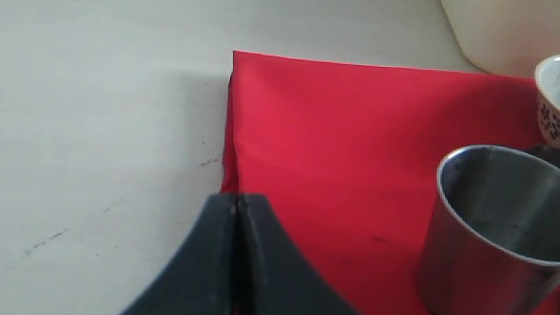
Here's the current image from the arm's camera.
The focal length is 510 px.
Q1. Suppose the picture is rotated 360 degrees. Which side of the gripper would the cup then be on, left or right?
A1. right

Q2. Suppose the right side of the image were blacked out. Would the cup be hidden?
A2. yes

